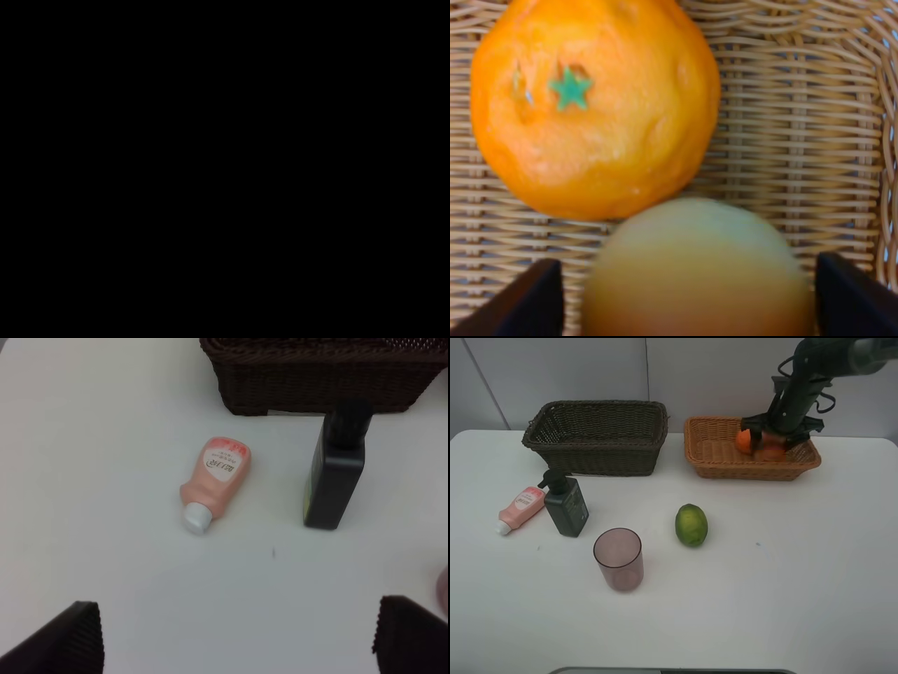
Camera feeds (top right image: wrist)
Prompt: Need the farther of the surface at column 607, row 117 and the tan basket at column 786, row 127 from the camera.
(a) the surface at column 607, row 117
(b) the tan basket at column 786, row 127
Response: b

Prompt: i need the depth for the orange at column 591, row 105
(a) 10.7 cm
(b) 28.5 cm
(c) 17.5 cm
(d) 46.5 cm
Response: a

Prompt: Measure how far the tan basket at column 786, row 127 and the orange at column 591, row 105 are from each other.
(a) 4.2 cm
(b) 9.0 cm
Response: b

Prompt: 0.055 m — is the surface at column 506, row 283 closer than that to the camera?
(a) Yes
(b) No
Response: b

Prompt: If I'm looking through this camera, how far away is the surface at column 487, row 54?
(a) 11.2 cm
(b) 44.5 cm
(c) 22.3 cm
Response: a

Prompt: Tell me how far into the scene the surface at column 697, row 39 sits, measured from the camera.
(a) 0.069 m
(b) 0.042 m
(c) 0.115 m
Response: c

